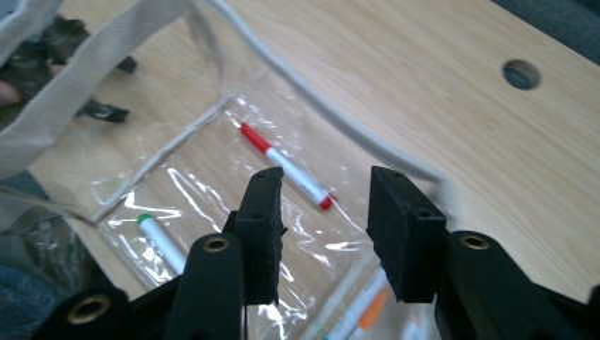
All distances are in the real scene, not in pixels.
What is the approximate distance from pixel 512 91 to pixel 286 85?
0.287 meters

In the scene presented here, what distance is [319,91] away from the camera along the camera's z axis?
1.255 feet

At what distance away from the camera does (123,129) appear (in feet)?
1.177

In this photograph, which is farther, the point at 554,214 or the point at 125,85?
the point at 125,85

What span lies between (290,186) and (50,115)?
212 millimetres

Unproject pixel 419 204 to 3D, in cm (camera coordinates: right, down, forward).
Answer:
(3.0, 0.9, 7.6)

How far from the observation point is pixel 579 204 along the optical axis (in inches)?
13.19

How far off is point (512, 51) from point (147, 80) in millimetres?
481

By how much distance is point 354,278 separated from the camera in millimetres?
298

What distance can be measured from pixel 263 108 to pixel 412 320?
27.4cm

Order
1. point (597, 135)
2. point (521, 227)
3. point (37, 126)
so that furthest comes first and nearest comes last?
point (597, 135) > point (521, 227) > point (37, 126)

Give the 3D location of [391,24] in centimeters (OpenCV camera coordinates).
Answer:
(12.7, -20.1, 42.5)

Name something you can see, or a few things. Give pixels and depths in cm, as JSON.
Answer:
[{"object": "green-capped marker", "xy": [159, 237], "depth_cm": 30.1}]

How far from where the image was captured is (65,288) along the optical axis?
31.7 cm

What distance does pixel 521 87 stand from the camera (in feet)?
1.282

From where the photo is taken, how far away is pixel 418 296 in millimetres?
76

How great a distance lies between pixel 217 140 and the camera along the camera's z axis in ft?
1.160

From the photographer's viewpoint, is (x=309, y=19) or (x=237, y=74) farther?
(x=309, y=19)
